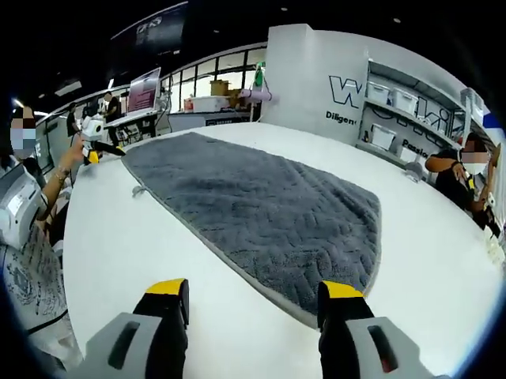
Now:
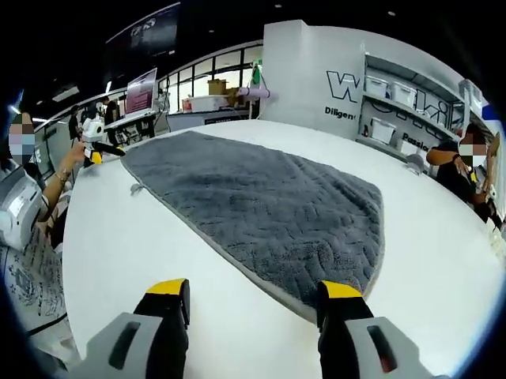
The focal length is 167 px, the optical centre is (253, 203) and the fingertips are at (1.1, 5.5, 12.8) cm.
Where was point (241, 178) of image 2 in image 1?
[243, 184]
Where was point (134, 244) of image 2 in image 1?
[135, 246]
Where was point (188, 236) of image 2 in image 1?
[188, 239]
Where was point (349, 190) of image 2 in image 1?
[349, 199]
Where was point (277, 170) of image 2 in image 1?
[278, 177]
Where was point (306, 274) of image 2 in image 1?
[305, 281]
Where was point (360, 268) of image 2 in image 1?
[356, 275]
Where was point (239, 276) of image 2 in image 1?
[241, 281]
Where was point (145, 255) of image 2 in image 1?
[147, 257]
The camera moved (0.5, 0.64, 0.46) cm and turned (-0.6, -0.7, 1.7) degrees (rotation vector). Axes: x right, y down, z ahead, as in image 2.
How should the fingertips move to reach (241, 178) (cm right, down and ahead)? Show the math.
In image 1: (243, 184)
Lens distortion: small
Without the rotation = (243, 184) rotated by (0.6, 0.7, -1.7) degrees = (244, 183)
Shift in y = 183 − 178 = 5 px, too small to triangulate
Depth ≈ 27.6 cm
Right of the camera ≈ -2.0 cm
Down from the camera ≈ -4.3 cm
Offset = (right, down, depth) − fingertips = (-2.0, -4.3, 27.6) − (1.1, 5.5, 12.8) = (-3.1, -9.8, 14.8) cm
If I closed now, would that point be between the fingertips? no
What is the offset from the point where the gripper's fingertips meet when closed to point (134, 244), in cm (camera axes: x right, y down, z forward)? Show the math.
In image 1: (135, 246)
Lens distortion: too large to triangulate
Depth ≈ 15.3 cm
Right of the camera ≈ -13.9 cm
Down from the camera ≈ 4.7 cm
Offset = (right, down, depth) − fingertips = (-13.9, 4.7, 15.3) − (1.1, 5.5, 12.8) = (-15.0, -0.8, 2.5) cm
If I closed now, would that point be between the fingertips? no
